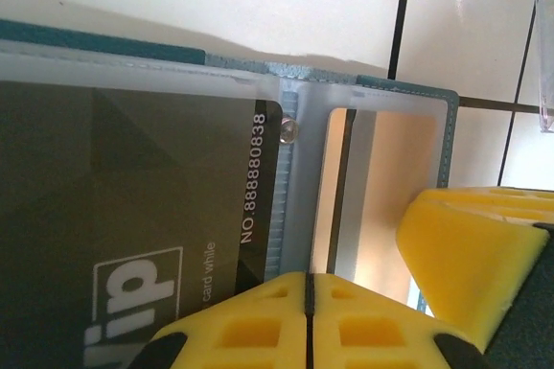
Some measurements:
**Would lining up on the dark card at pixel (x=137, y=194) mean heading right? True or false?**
false

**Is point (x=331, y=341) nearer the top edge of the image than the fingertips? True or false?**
False.

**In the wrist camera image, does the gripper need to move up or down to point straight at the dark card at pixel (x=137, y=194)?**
Camera frame says up.

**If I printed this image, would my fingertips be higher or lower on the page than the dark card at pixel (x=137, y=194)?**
In the image, the fingertips appear lower than the dark card at pixel (x=137, y=194).

